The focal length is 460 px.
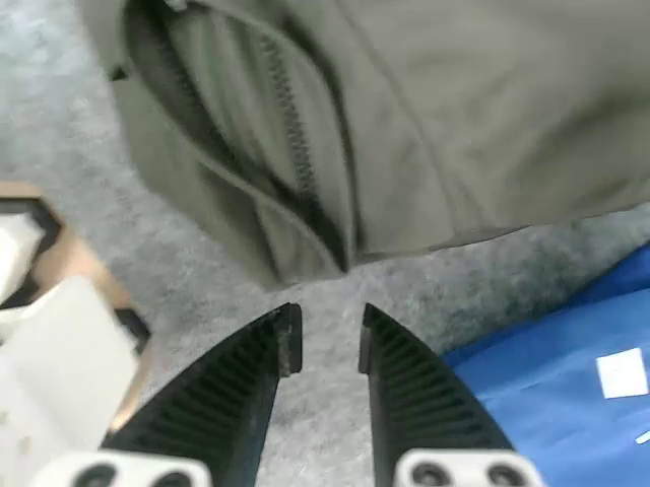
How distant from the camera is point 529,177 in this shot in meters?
0.171

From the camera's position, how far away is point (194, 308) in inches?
7.25

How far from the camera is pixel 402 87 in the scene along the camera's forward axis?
0.524 feet

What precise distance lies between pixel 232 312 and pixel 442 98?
0.114 meters

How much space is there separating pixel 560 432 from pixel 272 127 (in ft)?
0.542

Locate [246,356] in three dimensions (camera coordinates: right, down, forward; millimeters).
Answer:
(-18, 28, 109)

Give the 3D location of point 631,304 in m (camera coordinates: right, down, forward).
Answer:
(0.110, 0.023, 0.164)

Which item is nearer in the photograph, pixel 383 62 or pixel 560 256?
pixel 383 62

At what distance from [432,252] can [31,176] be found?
0.485 feet

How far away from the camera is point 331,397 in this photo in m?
0.212

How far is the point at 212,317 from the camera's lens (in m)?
0.186

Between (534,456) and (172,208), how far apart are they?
17.7 cm

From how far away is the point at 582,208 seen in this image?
0.180 meters

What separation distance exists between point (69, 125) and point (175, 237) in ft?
0.166

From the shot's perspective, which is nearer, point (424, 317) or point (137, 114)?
point (137, 114)

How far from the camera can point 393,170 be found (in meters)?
0.169

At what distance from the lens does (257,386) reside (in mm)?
101

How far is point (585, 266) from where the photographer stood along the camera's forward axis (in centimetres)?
19.7

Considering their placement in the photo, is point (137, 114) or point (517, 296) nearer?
point (137, 114)

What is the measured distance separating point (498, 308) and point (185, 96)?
0.153 metres

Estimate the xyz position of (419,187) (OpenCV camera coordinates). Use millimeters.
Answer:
(37, -19, 171)
